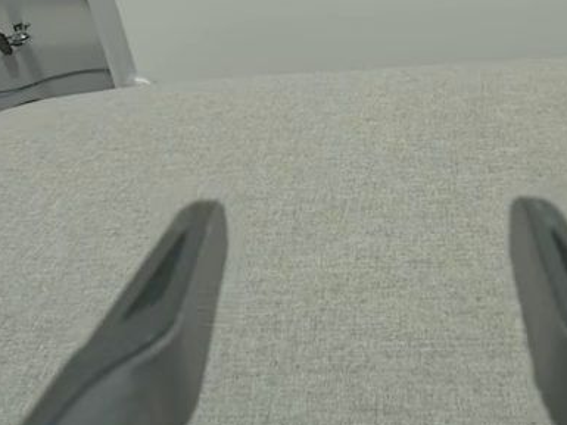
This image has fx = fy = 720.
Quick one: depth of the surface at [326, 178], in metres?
approx. 0.339m
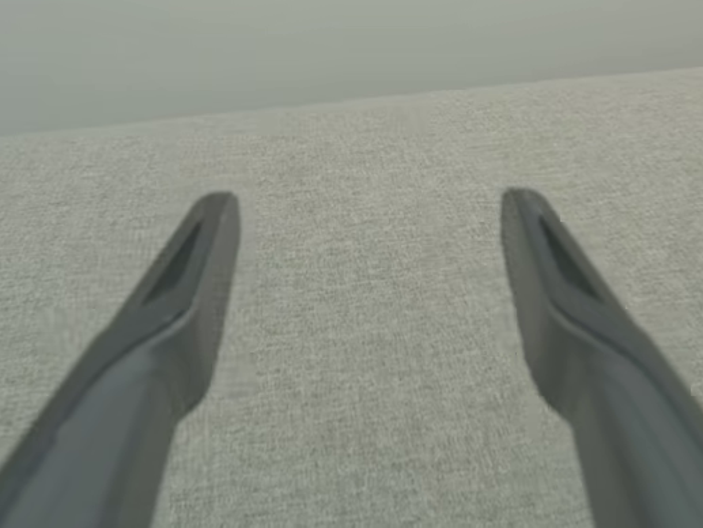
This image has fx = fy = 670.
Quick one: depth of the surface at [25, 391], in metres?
approx. 0.215m
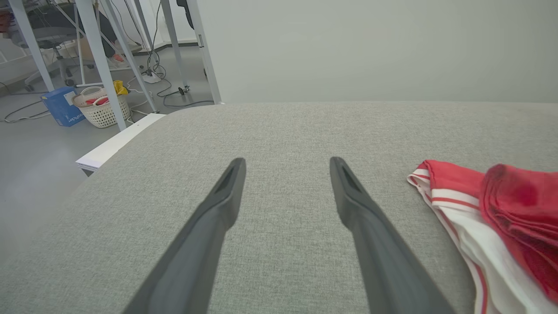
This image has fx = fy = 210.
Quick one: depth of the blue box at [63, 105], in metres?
approx. 1.207m
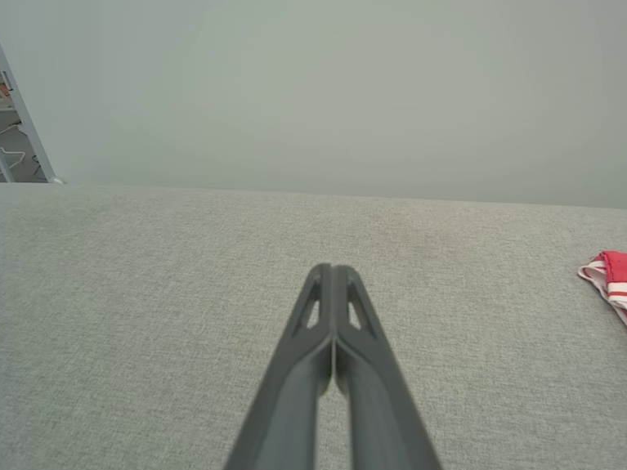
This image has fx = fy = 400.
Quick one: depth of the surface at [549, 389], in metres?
approx. 0.227m
